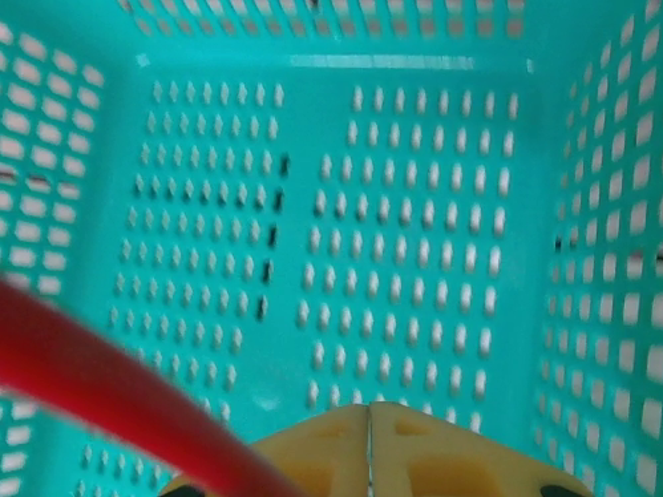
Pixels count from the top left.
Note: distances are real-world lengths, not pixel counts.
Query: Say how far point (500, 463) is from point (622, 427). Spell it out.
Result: Sixty millimetres
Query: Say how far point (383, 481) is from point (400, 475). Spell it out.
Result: Three millimetres
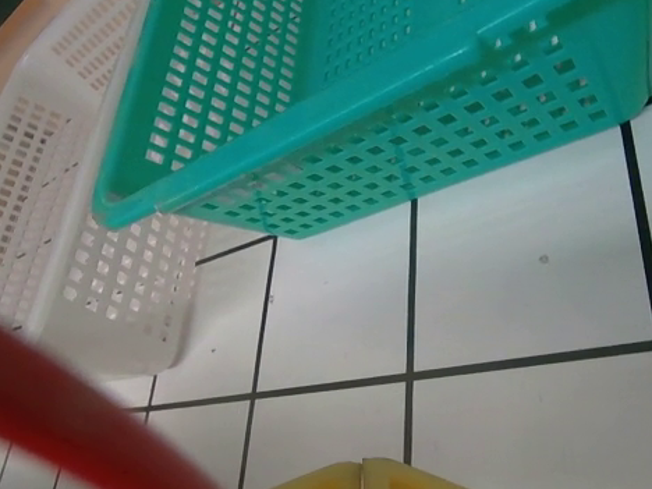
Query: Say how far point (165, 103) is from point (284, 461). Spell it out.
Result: One hundred ninety-seven millimetres
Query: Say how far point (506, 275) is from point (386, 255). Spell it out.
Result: Sixty-six millimetres
